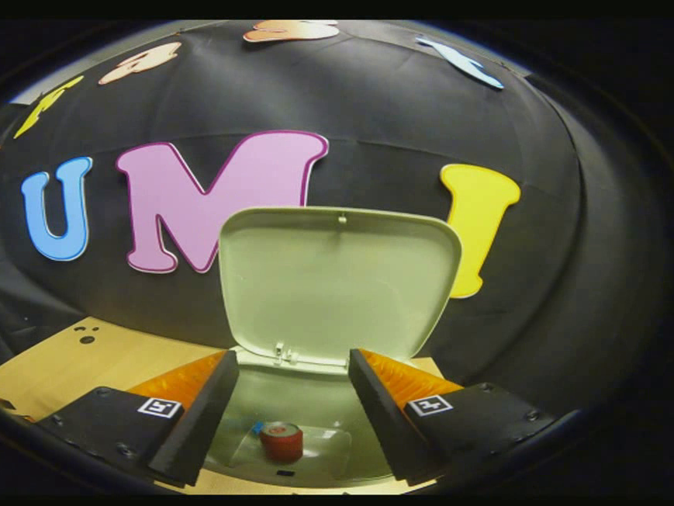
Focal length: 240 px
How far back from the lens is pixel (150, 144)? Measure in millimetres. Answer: 232 millimetres.
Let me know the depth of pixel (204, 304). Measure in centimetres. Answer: 38 centimetres.
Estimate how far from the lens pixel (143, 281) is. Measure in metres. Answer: 0.34 metres.
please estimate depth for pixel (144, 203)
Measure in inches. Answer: 11 inches.
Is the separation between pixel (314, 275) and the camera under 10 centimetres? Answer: No.
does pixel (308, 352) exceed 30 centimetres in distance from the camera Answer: No.
